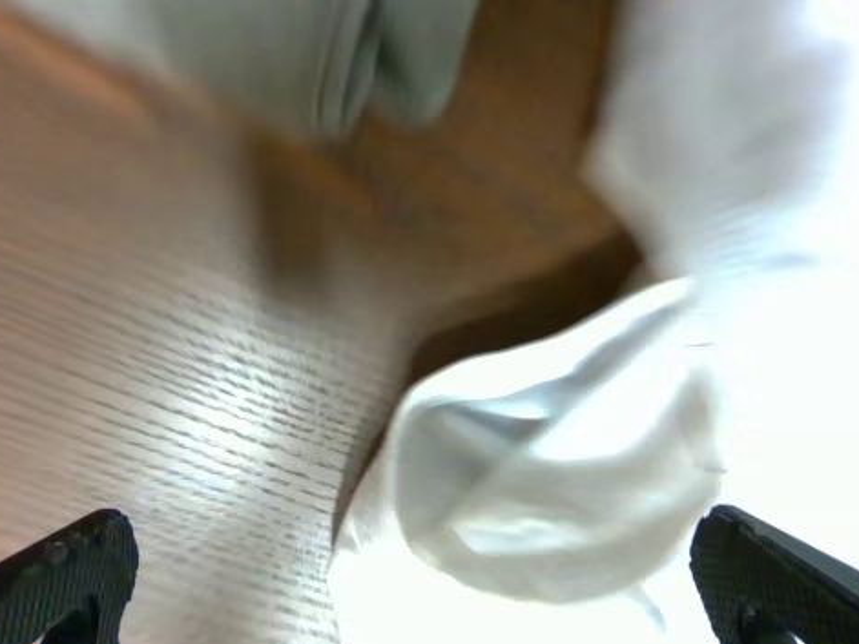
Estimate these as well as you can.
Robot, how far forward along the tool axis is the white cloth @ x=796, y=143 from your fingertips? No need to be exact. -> 0.11 m.
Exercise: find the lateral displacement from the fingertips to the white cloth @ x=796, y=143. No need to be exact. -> Roughly 0.11 m to the right for the white cloth @ x=796, y=143.
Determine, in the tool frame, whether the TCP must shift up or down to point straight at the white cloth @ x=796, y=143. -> To aim directly at the white cloth @ x=796, y=143, the end effector must shift, in its own frame, up.
